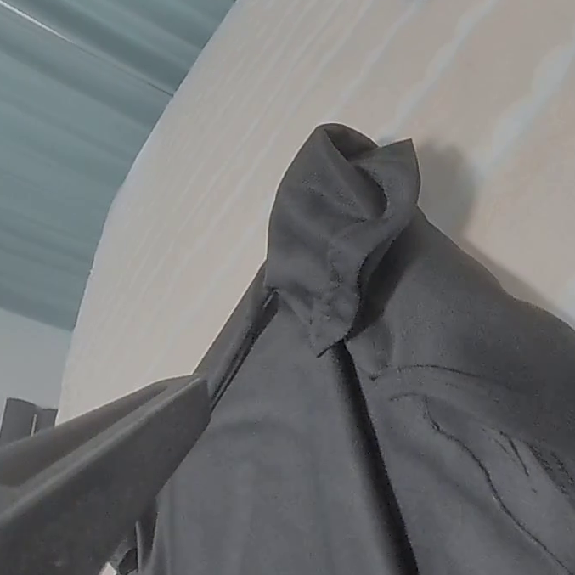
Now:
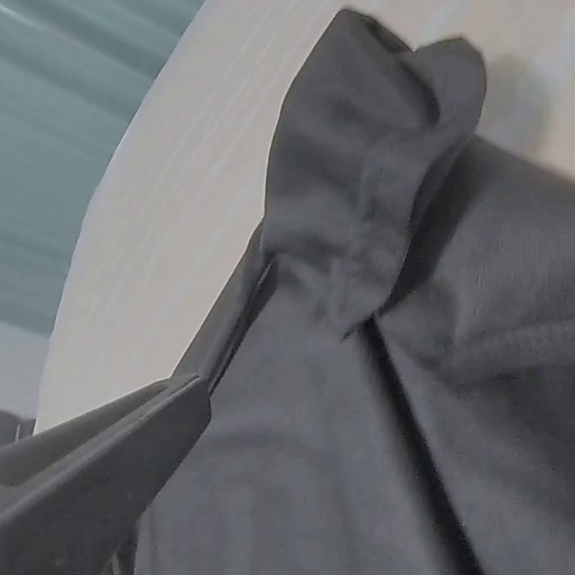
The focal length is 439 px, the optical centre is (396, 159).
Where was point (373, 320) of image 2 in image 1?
[342, 342]
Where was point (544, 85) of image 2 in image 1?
[474, 177]
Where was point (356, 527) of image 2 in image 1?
[325, 491]
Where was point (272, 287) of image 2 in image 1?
[274, 310]
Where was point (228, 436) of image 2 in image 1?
[237, 422]
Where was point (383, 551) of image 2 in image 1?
[341, 508]
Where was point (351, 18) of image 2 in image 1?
[324, 132]
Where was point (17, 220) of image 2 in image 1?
[38, 219]
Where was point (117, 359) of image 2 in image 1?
[141, 359]
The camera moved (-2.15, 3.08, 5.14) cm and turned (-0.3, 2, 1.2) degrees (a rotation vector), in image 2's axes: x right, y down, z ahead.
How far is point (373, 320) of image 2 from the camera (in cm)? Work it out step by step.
Same point in image 1: (342, 342)
Lens distortion: too large to triangulate
Depth ≈ 14.3 cm
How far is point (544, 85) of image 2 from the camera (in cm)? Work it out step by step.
Same point in image 1: (474, 177)
Lens distortion: small
With the camera's turn undone = (474, 177) rotated by (0.3, -2, -1.2) degrees = (459, 173)
Disparity in y = 173 − 85 = 88 px
Pixels from centre = 173 − 159 = 14 px
Depth = (focal length × move down − pixels from centre × move ahead) ÷ disparity = (439 × 3.08 − 14 × 5.14) ÷ 88 = (1352.12 − 71.96) ÷ 88 = 1280.16 ÷ 88 = 14.5 cm
